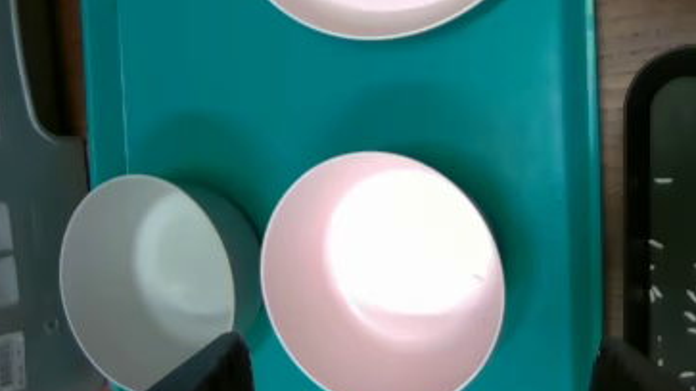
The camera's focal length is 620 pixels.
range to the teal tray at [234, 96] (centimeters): 36
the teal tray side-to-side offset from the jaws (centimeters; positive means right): -11
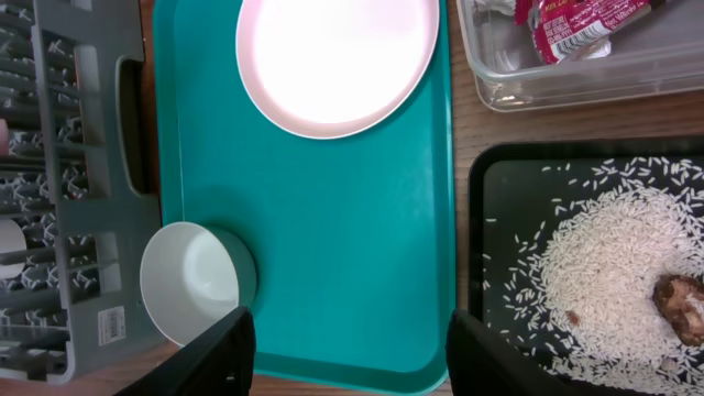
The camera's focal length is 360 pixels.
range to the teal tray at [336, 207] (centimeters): 33
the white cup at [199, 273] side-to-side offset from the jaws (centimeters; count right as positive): -16
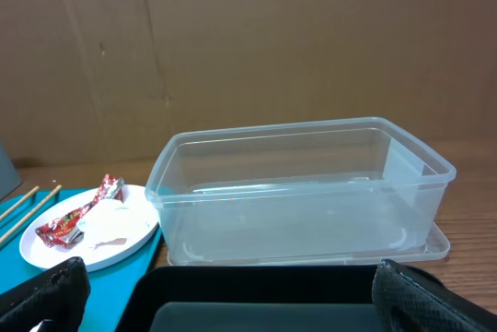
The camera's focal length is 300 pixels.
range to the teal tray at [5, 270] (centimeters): 37
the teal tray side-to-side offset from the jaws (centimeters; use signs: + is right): -28
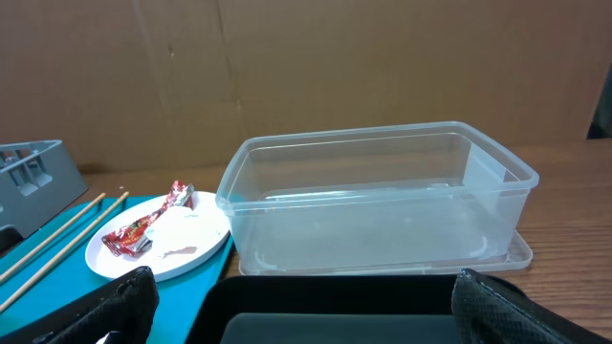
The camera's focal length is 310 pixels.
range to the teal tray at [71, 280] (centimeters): 37
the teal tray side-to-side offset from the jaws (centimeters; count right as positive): -28
